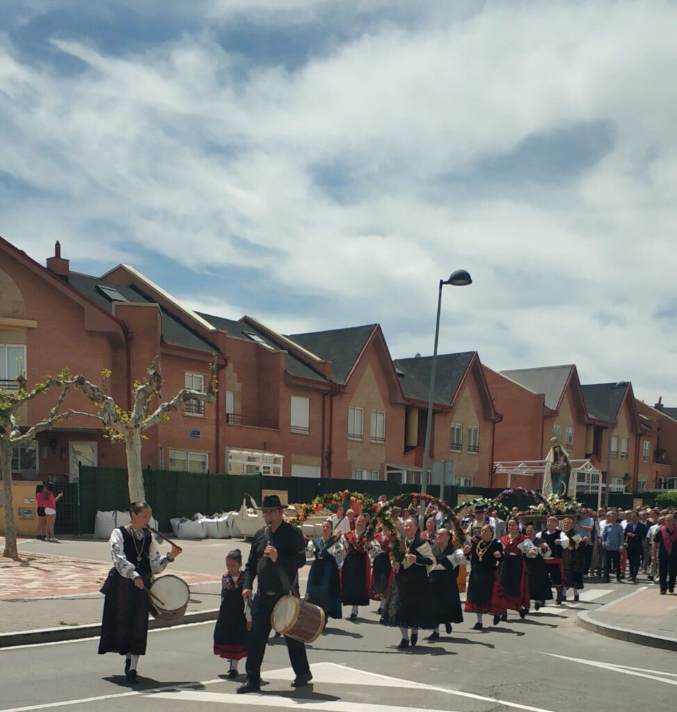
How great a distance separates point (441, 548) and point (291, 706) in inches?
224

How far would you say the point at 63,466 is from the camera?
32.0 metres

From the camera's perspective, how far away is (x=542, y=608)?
1700 cm

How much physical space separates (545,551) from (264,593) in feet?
31.0

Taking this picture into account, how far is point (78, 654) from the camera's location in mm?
10367

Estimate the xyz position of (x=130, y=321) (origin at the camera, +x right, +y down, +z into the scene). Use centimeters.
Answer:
(-754, -125, 3241)

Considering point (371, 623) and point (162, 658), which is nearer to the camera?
point (162, 658)

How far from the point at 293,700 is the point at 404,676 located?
5.78 ft

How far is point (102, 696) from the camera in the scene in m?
8.02

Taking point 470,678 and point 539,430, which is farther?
point 539,430

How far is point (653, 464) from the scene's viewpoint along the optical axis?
70562 mm

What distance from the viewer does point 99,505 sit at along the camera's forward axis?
1075 inches

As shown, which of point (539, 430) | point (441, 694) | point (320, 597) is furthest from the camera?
point (539, 430)

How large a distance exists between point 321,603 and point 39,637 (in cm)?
400

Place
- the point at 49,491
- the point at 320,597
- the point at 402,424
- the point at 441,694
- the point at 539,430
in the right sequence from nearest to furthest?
the point at 441,694
the point at 320,597
the point at 49,491
the point at 402,424
the point at 539,430

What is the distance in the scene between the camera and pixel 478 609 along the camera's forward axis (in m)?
13.8

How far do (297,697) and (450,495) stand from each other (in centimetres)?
3320

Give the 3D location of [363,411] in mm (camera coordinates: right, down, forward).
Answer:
(1193, 2672, 43250)

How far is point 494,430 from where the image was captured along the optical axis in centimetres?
5416

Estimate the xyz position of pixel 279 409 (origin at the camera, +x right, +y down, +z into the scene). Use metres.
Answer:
(-2.55, 2.31, 38.44)

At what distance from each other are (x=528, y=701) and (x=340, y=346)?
3627 cm

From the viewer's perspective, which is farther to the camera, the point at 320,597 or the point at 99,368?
the point at 99,368

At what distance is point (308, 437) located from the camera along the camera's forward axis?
39.9 metres
